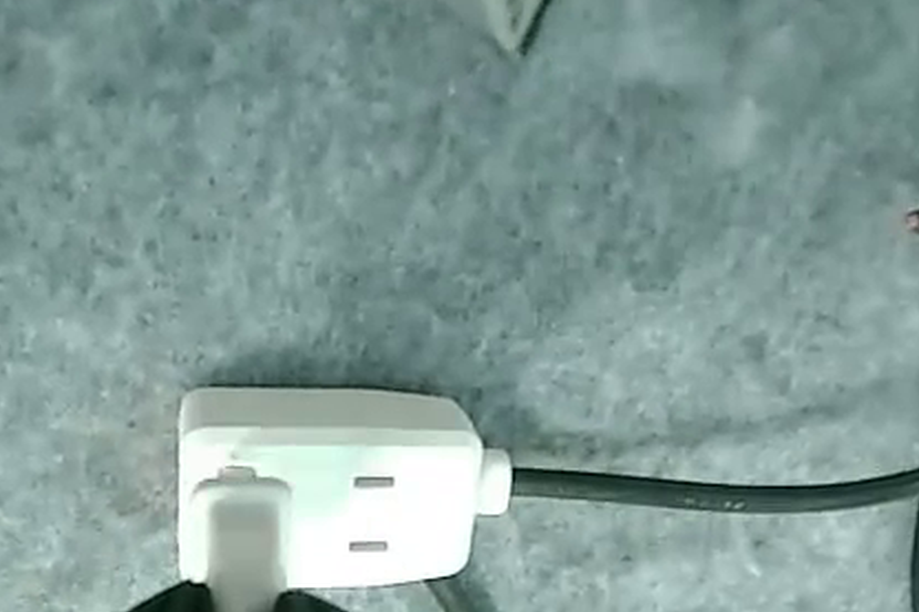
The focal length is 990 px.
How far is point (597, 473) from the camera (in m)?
0.181
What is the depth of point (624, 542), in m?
0.191
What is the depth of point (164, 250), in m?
0.158
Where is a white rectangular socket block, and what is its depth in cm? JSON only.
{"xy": [392, 476], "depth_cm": 15.9}
